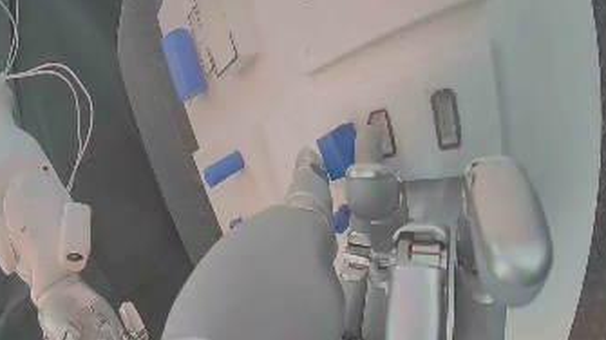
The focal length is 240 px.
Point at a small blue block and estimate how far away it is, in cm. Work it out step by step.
Location: (178, 47)
Edge pixels: (173, 32), (194, 97)
Size in pixels = √((194 - 173)² + (97 - 32)²) = 68 px
Real size ≈ 6.3 cm
Distance = focal length × real size / size in pixels = 240 × 6.3 / 68 = 22.2 cm
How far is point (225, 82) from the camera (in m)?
0.22
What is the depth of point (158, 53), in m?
0.31
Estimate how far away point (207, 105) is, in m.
0.26
